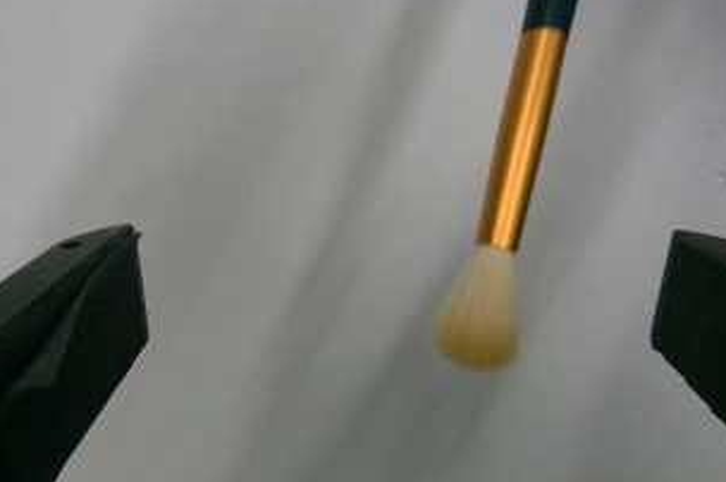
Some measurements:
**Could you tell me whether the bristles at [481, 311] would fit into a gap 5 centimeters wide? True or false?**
true

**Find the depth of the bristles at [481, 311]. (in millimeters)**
150

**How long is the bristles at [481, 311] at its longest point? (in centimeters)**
3.5

